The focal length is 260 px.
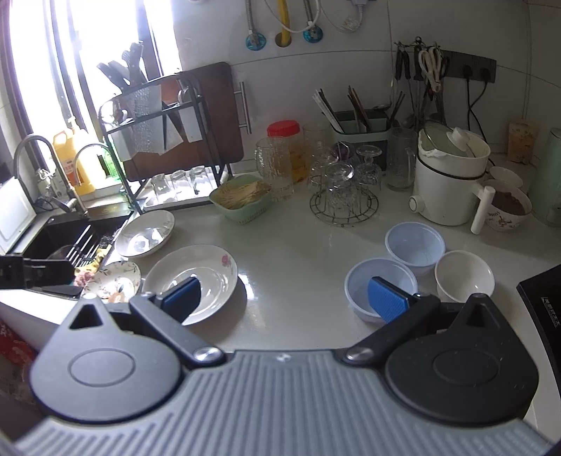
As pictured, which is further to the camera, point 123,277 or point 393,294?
point 123,277

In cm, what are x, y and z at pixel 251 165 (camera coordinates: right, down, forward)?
(-10.5, -17.2, 79.6)

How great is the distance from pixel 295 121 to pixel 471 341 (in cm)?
70.2

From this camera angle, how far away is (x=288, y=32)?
54.5cm

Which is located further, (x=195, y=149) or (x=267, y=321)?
(x=195, y=149)

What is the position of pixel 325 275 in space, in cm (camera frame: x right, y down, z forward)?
(7.5, 10.4, 46.6)

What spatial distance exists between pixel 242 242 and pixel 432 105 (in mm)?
627

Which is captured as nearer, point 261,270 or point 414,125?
point 261,270

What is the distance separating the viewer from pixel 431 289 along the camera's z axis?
390 mm

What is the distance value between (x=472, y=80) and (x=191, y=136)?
880 millimetres

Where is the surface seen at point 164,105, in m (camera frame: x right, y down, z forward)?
(-0.301, -0.286, 0.547)

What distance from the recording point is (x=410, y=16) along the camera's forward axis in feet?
1.62

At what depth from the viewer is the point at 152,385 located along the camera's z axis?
41mm

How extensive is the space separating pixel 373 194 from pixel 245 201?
12.59 inches

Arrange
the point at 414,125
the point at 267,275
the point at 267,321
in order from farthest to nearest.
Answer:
the point at 414,125 → the point at 267,275 → the point at 267,321

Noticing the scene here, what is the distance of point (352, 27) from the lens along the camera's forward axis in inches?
20.90

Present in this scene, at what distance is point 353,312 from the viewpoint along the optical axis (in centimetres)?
39.5

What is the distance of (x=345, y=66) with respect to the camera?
24.14 inches

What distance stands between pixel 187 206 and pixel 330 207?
407mm

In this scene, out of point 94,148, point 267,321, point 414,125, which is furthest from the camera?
point 94,148

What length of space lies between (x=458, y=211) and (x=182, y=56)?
0.82 m

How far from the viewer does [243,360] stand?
0.05m

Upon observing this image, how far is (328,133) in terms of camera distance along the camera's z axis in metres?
0.66
